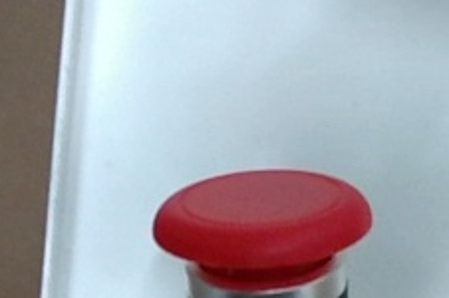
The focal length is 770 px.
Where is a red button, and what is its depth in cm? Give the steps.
Position in the image: (259, 223)
Edge pixels: (156, 235), (370, 220)
Size in pixels = sqrt((370 - 156)^2 + (235 - 220)^2) = 215 px
Actual size: about 3.8 cm
Distance from the camera = focal length * actual size / size in pixels = 770 * 3.8 / 215 = 13.6 cm
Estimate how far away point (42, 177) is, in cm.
32.7
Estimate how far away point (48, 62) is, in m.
0.31
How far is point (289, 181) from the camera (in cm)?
15.1
